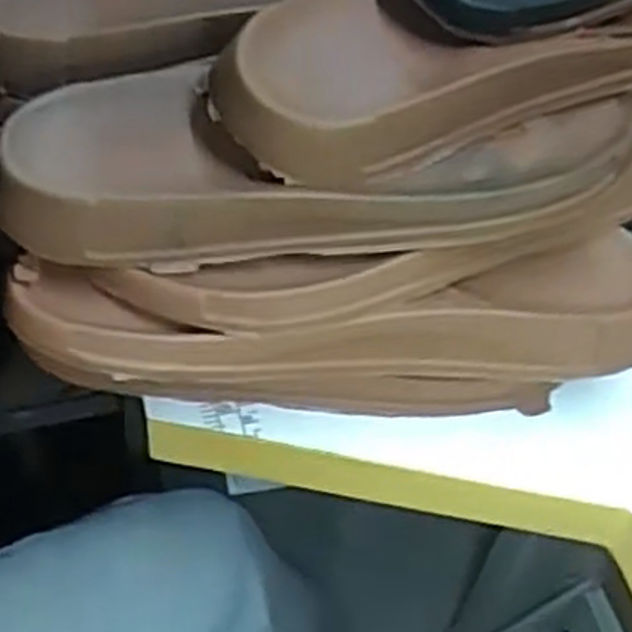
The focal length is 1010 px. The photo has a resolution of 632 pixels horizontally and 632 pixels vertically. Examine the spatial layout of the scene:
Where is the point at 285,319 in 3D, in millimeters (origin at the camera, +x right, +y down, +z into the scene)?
(-13, 1, 408)

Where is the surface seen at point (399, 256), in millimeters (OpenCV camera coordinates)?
(35, -25, 421)

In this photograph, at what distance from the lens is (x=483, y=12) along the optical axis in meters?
0.42

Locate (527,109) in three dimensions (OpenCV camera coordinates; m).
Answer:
(0.093, -0.091, 0.445)

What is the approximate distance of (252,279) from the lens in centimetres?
40.9

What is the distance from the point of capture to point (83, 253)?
1.309ft

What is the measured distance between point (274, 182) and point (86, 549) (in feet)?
1.03

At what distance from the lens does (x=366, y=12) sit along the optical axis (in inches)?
16.90

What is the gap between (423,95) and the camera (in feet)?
1.33

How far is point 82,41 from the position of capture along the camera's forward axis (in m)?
0.44

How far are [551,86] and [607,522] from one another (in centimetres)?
19.9

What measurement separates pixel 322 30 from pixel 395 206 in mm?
83

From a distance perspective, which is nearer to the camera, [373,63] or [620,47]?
[373,63]

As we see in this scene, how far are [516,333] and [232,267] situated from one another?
12.4cm

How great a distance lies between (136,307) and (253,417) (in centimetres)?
9.6

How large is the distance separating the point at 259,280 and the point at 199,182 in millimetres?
46

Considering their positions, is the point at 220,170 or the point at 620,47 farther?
the point at 620,47

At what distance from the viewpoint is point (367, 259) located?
0.42 m

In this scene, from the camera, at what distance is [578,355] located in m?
0.45

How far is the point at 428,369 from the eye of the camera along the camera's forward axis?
0.45 meters
